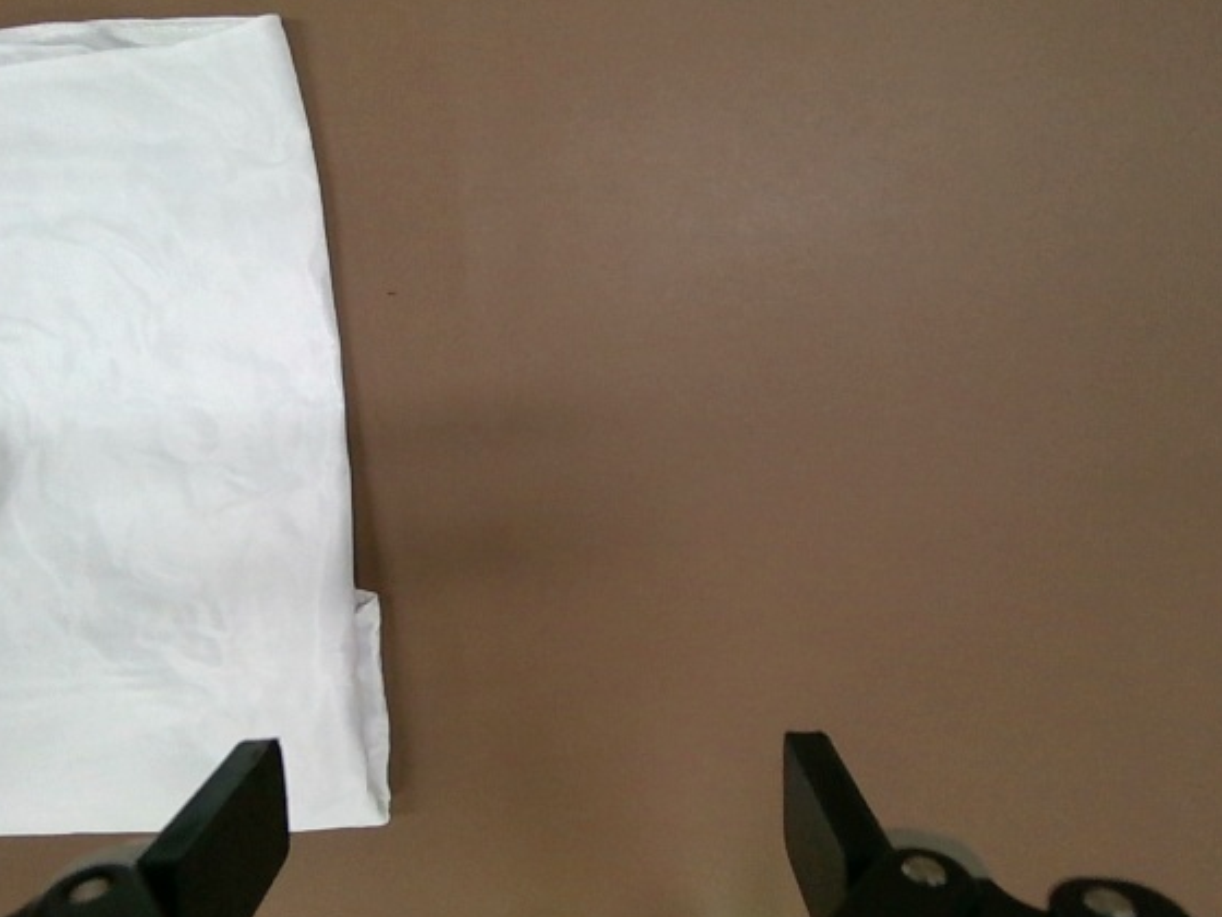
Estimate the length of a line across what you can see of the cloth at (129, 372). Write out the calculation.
True span ≈ 59.8 cm
Edge pixels: (122, 23), (139, 831)
Apparent span = √((139 - 122)² + (831 - 23)²) = 808 px
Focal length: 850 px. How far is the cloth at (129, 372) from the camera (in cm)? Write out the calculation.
Distance from the camera = focal length × true span / apparent span = 850 × 59.8 / 808 = 62.9 cm
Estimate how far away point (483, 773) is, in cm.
66.6
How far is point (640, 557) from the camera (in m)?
0.632
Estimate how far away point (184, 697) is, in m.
0.638
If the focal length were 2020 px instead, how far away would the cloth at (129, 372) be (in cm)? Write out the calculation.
Distance from the camera = focal length × true span / apparent span = 2020 × 59.8 / 808 = 149.5 cm
